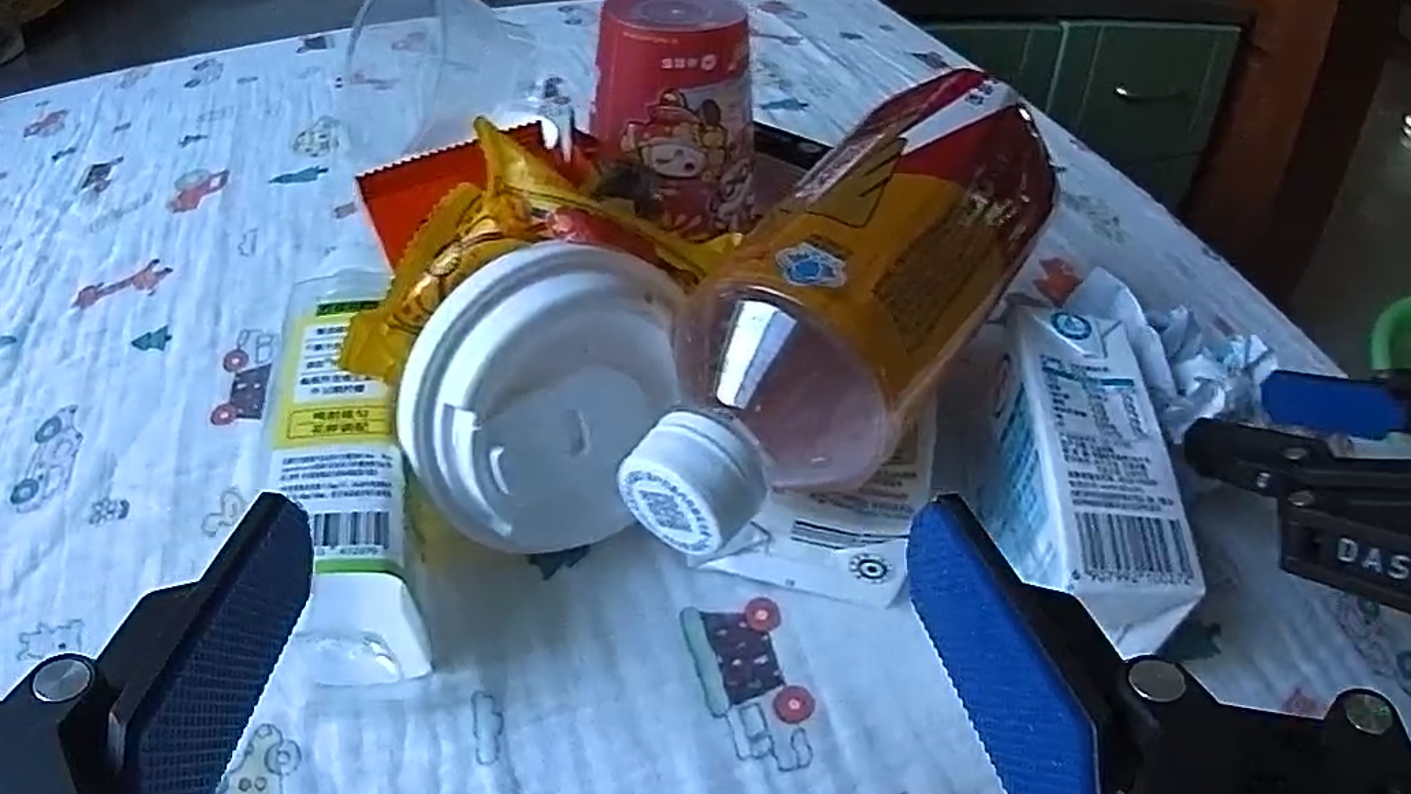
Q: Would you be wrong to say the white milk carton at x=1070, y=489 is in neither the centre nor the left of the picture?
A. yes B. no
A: B
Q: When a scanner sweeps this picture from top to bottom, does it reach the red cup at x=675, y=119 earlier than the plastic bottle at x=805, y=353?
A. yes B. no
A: A
